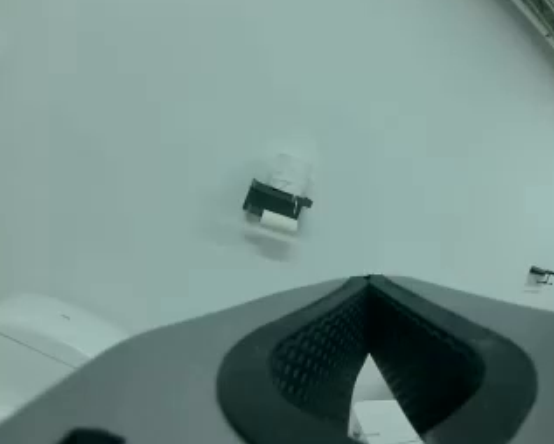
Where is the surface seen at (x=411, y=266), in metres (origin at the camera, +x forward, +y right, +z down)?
(0.982, 0.522, 0.201)

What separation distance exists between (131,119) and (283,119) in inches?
17.01

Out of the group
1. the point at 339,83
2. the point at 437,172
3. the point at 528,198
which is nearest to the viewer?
the point at 339,83

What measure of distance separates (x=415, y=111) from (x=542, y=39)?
142.4 centimetres

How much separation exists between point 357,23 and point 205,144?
0.655 m

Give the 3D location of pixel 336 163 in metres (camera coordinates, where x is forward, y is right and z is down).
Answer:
(0.823, 0.187, -0.186)

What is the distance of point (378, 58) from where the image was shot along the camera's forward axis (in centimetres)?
75.7

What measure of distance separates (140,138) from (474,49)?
140.1 centimetres

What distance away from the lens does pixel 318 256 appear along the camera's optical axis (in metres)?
0.887

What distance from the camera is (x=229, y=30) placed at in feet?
2.182

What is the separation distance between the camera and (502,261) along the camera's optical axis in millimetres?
1129

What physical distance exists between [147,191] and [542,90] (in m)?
2.128

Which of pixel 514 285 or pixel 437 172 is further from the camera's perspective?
pixel 514 285

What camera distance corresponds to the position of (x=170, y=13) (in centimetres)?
62.5

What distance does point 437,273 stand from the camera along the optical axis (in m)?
1.026

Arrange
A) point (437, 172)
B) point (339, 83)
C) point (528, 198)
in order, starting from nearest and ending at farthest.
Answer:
point (339, 83)
point (437, 172)
point (528, 198)

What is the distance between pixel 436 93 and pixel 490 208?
66.2 cm

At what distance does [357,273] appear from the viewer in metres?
0.932

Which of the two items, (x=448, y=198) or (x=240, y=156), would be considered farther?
(x=448, y=198)

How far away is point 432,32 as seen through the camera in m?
0.761

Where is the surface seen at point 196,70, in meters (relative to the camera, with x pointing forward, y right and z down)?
(0.684, -0.250, -0.409)

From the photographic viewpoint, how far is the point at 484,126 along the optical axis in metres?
0.912

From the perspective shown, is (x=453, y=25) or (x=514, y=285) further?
(x=514, y=285)
